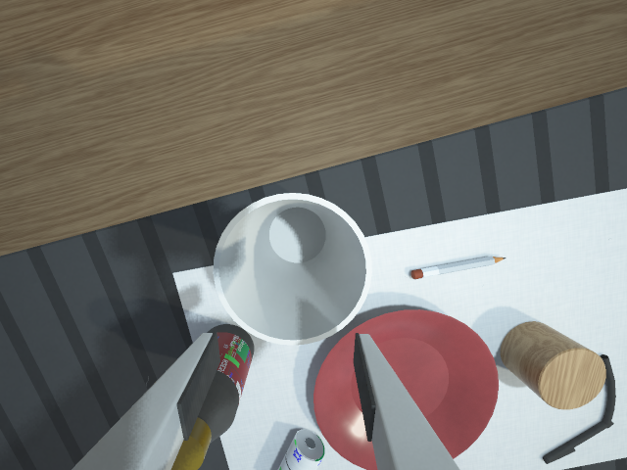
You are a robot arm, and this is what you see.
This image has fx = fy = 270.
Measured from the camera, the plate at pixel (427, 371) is 0.28 m away.
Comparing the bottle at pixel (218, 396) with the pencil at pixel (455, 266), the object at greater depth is the pencil.
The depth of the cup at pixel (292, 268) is 0.24 m.
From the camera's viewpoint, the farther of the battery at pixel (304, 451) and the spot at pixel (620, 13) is the spot at pixel (620, 13).
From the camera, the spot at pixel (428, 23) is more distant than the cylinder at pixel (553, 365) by 0.76 m.
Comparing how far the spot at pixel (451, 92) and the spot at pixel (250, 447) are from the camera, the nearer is the spot at pixel (250, 447).
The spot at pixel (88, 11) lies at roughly 0.94 m from the camera.
